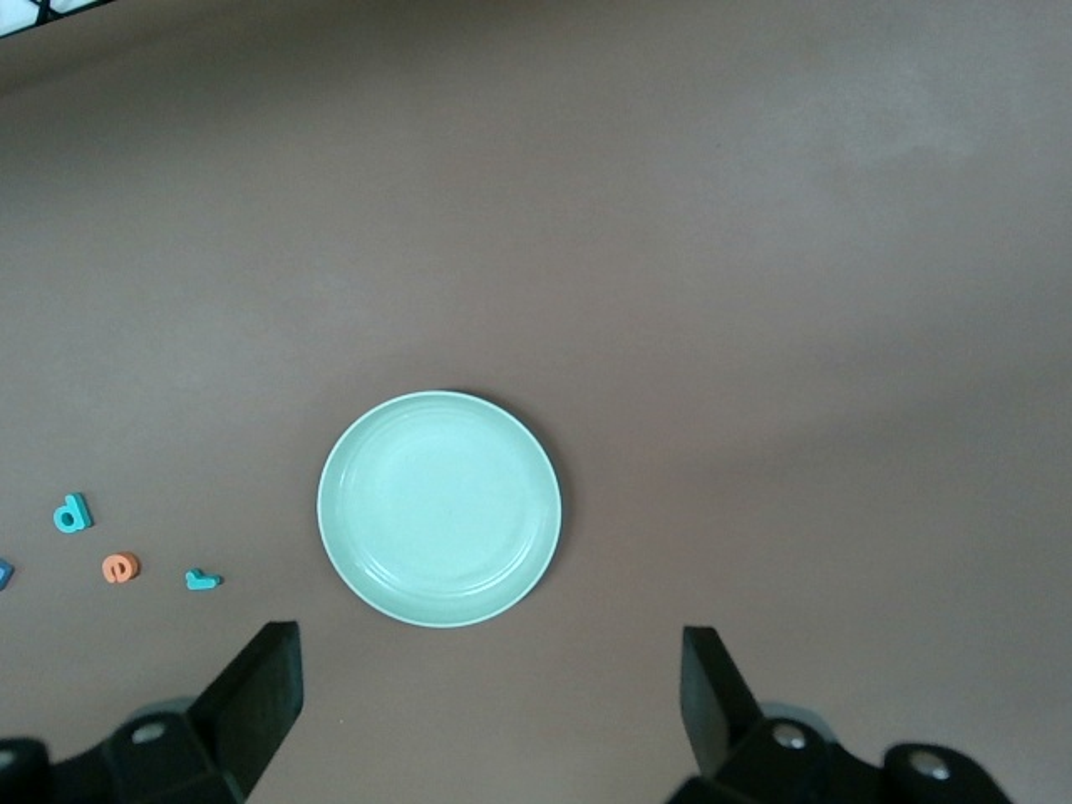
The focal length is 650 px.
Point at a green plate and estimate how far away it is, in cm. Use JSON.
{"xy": [439, 508], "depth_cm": 54.8}
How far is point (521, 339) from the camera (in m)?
0.533
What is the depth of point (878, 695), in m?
0.567
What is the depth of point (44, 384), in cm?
54.3
